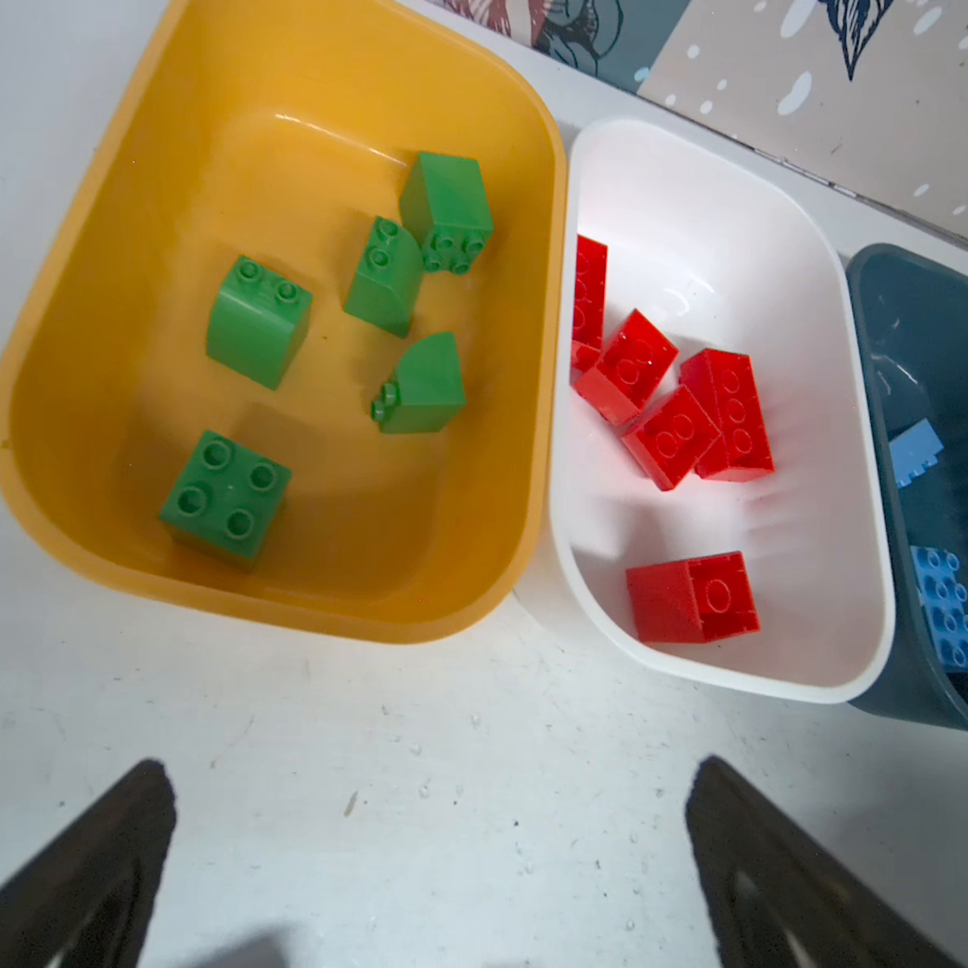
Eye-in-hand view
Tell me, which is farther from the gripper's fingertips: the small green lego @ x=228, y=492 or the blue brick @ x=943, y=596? The blue brick.
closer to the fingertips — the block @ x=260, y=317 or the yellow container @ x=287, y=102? The block.
